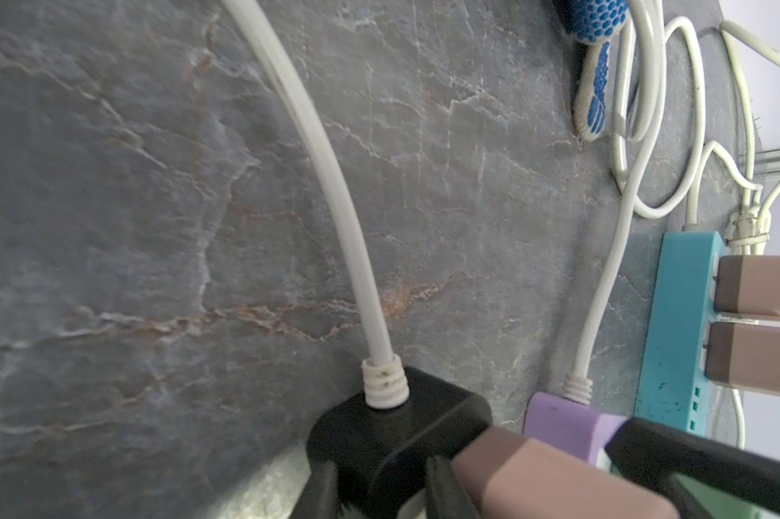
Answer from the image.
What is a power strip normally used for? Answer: It supplies electricity to several devices from one wall outlet.
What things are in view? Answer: There are colored power strips, white cords, pinkish-brown plugs and a blue-and-white patterned item on a grey marbled surface.
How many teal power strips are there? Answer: One
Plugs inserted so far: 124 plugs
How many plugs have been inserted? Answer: 124 plugs
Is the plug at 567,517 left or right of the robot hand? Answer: right
